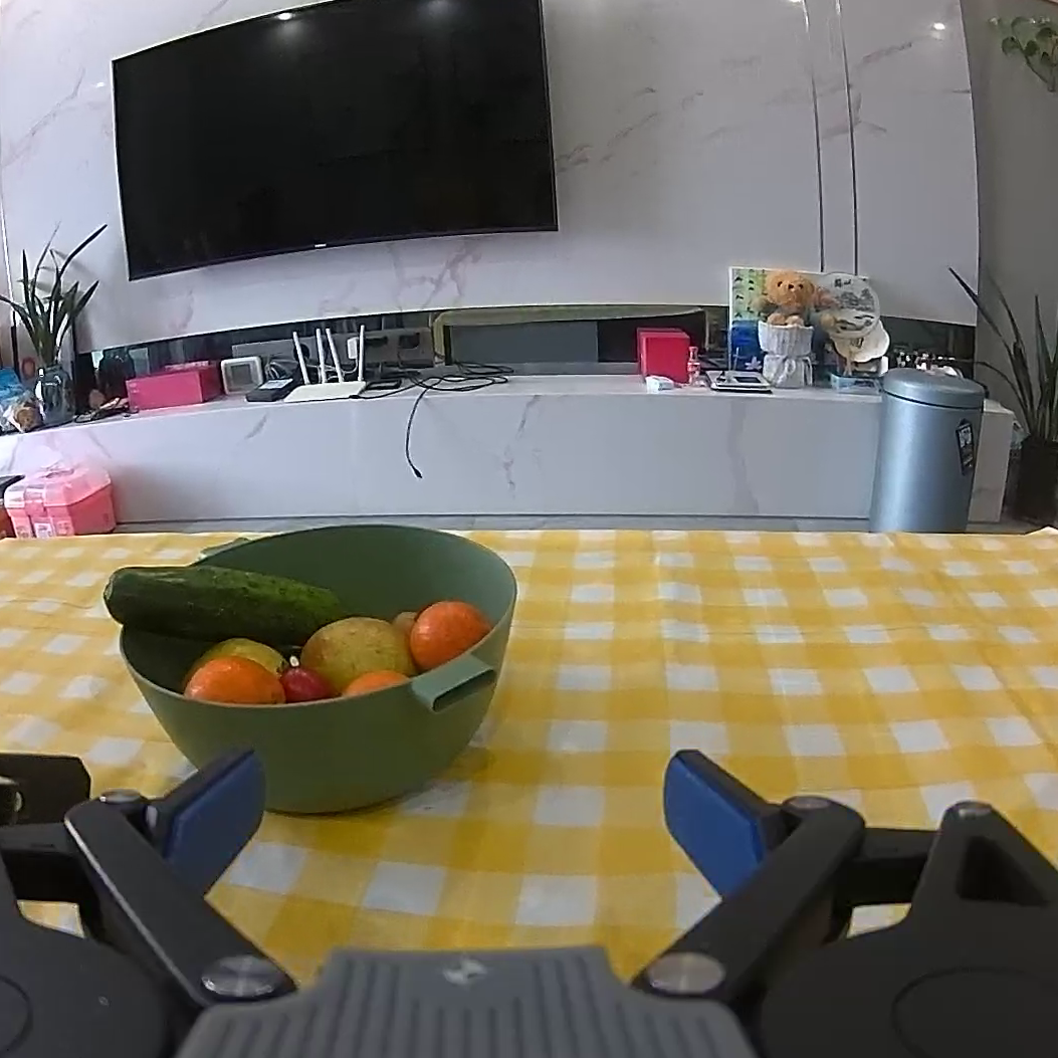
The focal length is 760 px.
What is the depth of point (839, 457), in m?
1.64
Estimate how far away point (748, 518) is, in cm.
174.4
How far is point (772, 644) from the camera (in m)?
0.44
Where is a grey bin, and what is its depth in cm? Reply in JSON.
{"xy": [926, 413], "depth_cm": 135.0}
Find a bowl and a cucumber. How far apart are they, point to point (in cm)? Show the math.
Bowl: at (346, 754), depth ~ 29.6 cm
Cucumber: at (206, 604), depth ~ 36.3 cm
Difference in the image plane ~ 10.0 cm
Depth difference = 36.3 - 29.6 = 6.7 cm
Distance = sqrt(difference in the image plane**2 + depth difference**2) = sqrt(10.0**2 + 6.7**2) = 12.0 cm
